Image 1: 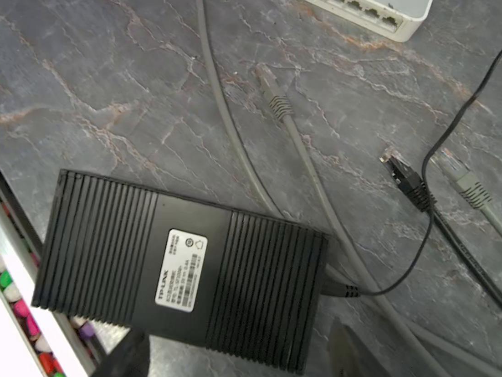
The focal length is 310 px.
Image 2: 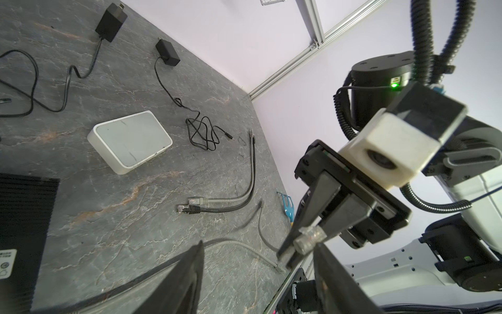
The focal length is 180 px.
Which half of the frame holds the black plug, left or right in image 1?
Right.
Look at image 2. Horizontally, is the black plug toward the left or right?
Left.
